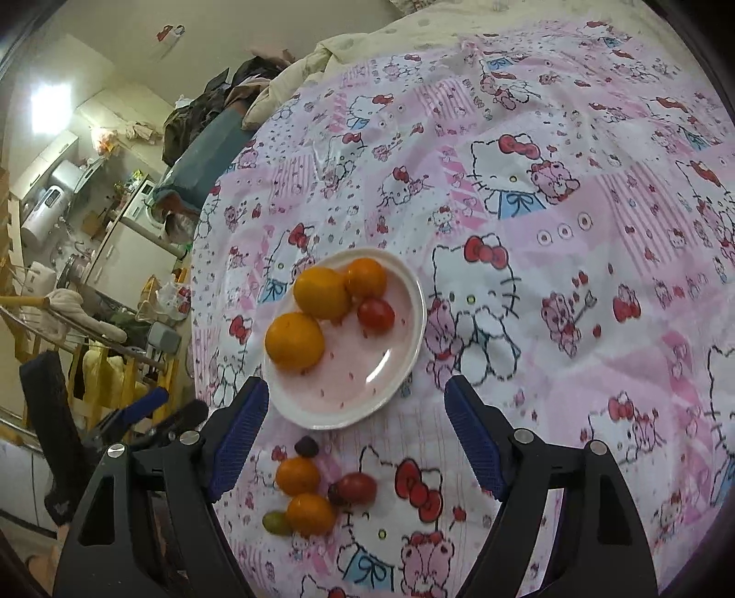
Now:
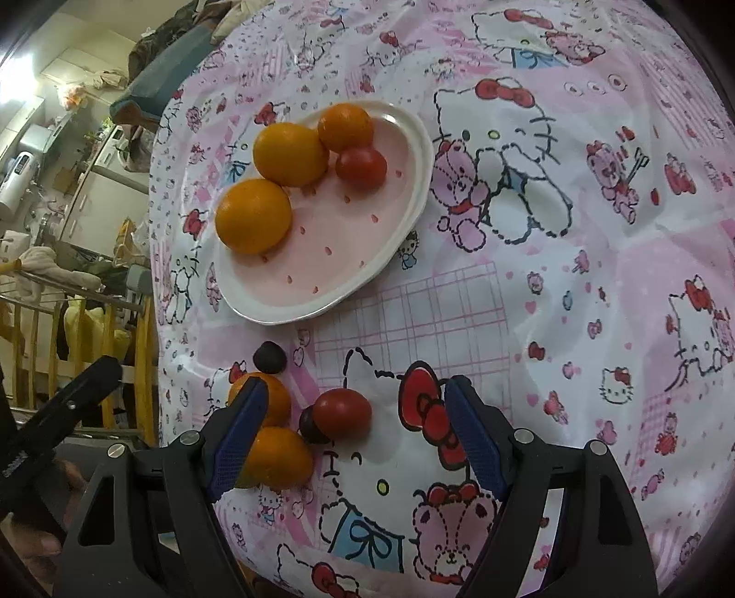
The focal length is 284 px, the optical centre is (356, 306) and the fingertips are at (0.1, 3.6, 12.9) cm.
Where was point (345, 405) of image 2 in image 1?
[359, 483]
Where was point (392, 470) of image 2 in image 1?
[388, 523]
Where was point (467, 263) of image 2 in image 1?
[441, 399]
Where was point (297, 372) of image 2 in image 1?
[326, 458]
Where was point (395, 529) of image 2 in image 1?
[389, 561]
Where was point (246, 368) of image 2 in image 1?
[286, 451]
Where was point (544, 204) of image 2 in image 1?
[498, 356]
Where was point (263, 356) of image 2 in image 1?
[302, 446]
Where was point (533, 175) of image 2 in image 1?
[494, 334]
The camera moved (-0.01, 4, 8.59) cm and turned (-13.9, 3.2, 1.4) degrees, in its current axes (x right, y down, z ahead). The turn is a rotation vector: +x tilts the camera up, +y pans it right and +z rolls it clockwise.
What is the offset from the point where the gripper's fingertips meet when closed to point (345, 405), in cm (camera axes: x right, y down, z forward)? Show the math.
Same point in image 1: (359, 483)
Lens distortion: too large to triangulate
Depth ≈ 14.4 cm
Right of the camera ≈ -0.6 cm
Down from the camera ≈ 5.3 cm
From the fingertips = (right, down, depth) - fingertips = (-0.6, 5.3, 14.4) - (0.1, 3.6, 12.9) = (-0.7, 1.7, 1.5) cm
Between the fingers? no
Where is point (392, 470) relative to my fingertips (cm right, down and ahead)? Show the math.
Same point in image 1: (388, 523)
Lens distortion: too large to triangulate
Depth ≈ 13.4 cm
Right of the camera ≈ 1.9 cm
Down from the camera ≈ 8.8 cm
From the fingertips = (right, down, depth) - fingertips = (1.9, 8.8, 13.4) - (0.1, 3.6, 12.9) = (1.8, 5.2, 0.5) cm
Between the fingers? no
